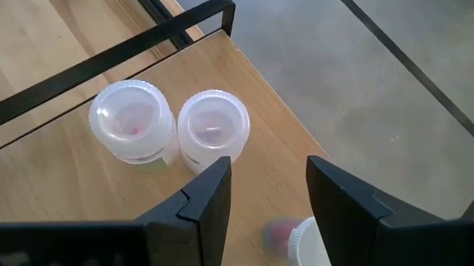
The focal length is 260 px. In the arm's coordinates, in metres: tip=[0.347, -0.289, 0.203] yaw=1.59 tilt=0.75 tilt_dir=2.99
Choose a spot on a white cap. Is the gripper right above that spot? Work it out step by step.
White cap: at (306, 248)
Spot straight below the gripper: (248, 185)
Offset right in the image ≈ 0.012 m
Offset up in the image ≈ -0.031 m
Image right, in the arm's axes = (cos(yaw), sin(yaw)) = (cos(1.59), sin(1.59)) = (-0.019, 1.000)
Image up, in the arm's axes = (-sin(yaw), cos(yaw)) = (-1.000, -0.019)
Move = offset right × image right + offset up × image up = 0.012 × (-0.019, 1.000) + (-0.031) × (-1.000, -0.019) = (0.031, 0.013) m
New position = tip + move = (0.347, -0.289) + (0.031, 0.013) = (0.378, -0.276) m
Length of the move = √(0.031² + 0.013²) = 0.034 m
Lined up (within 0.02 m)? 0.034 ≥ 0.02, so no
